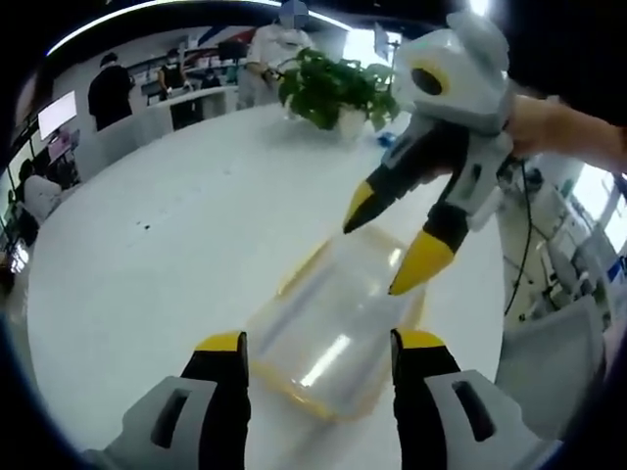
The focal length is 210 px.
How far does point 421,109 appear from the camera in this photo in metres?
0.129

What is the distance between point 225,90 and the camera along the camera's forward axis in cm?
210.4

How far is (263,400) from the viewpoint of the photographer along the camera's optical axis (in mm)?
145

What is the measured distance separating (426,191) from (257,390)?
19.81 inches

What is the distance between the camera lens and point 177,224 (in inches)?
11.40

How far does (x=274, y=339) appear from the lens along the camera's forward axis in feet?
0.637

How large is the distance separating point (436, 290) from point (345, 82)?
1.694 ft

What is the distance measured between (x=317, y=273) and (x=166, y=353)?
0.702 ft

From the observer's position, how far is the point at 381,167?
16.8 cm

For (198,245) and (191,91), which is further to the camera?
(191,91)

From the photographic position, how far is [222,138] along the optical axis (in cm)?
57.4

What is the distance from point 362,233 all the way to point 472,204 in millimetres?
224

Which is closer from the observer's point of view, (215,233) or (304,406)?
(304,406)

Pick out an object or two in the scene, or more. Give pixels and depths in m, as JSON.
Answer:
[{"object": "broad white desk", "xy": [147, 263], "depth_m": 0.228}, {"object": "leafy potted plant", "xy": [328, 87], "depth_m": 0.437}, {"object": "white table", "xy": [167, 254], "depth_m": 0.247}]

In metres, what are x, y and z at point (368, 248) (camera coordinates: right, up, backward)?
(0.072, -0.019, -0.299)

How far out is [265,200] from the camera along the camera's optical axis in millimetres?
353

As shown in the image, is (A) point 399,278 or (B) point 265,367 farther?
(B) point 265,367

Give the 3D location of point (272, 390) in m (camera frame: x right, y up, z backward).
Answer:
(-0.044, -0.148, -0.155)
